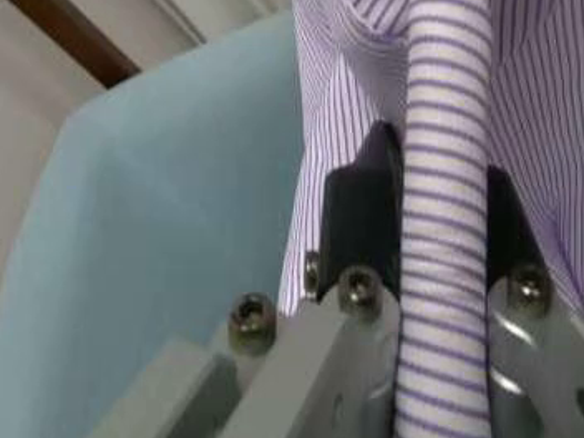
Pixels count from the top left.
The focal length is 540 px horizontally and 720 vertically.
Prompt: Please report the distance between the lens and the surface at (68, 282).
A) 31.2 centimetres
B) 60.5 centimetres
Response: B)

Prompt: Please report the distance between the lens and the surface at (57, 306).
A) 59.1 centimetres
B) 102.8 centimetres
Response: A)

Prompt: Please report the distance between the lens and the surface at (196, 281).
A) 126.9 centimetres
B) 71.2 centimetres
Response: B)

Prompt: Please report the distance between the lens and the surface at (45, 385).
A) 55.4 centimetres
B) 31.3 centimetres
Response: A)

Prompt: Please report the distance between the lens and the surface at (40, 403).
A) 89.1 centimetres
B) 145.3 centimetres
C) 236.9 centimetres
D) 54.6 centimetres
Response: D)

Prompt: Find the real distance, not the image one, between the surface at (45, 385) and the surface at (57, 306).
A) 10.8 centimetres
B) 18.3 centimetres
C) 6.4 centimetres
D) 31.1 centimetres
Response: C)

